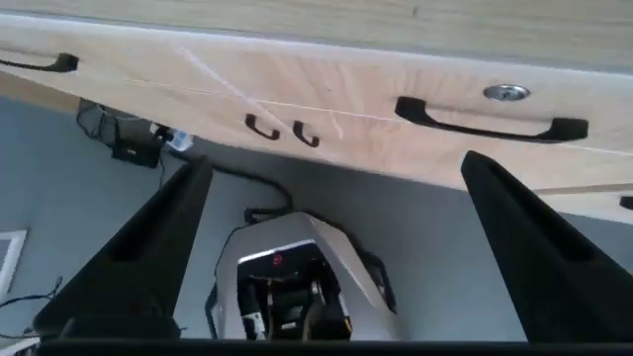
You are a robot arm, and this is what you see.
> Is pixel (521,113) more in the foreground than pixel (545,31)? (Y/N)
N
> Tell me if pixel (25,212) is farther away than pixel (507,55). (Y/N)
Y
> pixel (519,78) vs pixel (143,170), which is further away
Pixel (143,170) is further away.
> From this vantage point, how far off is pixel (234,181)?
About 1142 millimeters from the camera.
